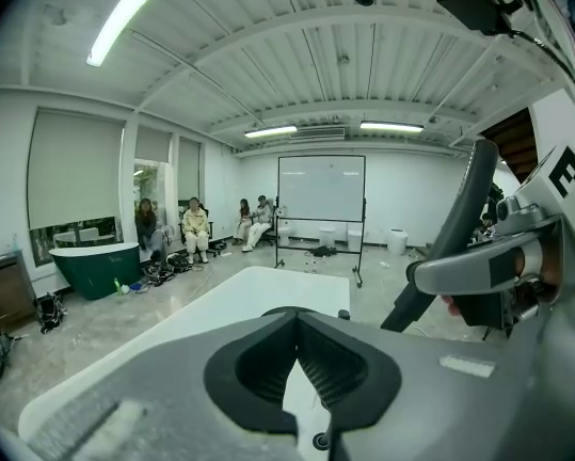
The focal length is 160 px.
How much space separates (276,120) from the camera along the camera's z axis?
302.4cm

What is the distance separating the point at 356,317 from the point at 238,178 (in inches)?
177.92

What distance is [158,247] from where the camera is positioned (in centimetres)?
222.4

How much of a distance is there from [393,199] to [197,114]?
181.27 inches

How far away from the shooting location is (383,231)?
357.2cm

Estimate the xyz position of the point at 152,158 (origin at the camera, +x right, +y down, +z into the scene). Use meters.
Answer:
(-2.463, -1.320, 2.314)

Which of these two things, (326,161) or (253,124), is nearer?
(326,161)

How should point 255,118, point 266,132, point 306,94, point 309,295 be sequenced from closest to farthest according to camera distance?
point 309,295 → point 306,94 → point 255,118 → point 266,132

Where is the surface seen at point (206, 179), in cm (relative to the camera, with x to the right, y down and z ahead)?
(-193.2, -121.3, 355.1)

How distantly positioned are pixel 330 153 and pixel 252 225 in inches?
104.23

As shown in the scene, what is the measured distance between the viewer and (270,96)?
2217 mm

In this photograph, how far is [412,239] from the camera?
3.351m

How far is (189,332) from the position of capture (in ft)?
1.988

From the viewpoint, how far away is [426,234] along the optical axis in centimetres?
321.0

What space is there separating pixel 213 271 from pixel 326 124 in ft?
11.843

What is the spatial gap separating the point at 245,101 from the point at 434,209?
466.9 cm

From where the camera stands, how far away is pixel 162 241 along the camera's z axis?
2.303 metres

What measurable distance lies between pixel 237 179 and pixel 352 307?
4.381 meters

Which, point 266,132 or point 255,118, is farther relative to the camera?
point 266,132

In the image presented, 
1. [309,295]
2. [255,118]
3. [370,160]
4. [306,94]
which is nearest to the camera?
[309,295]

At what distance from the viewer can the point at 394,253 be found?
308.9 centimetres

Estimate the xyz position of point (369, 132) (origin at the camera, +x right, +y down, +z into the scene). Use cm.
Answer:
(193.7, -235.2, 326.0)

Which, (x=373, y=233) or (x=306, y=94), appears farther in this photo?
(x=373, y=233)
